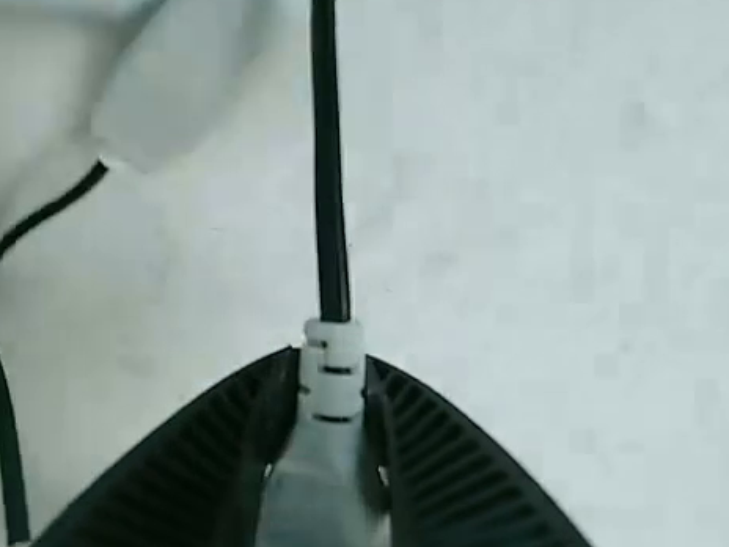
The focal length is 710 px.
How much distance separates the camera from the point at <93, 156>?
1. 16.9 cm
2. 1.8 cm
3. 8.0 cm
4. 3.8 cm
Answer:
1. 16.9 cm
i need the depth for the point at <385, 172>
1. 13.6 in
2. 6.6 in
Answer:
2. 6.6 in
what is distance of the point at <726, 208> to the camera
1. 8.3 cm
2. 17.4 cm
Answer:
2. 17.4 cm
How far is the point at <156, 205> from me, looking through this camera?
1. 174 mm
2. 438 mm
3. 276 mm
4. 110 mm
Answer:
1. 174 mm
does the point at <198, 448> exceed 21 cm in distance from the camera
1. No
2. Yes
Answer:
1. No
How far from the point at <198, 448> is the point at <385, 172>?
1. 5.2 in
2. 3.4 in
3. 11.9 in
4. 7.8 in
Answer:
2. 3.4 in
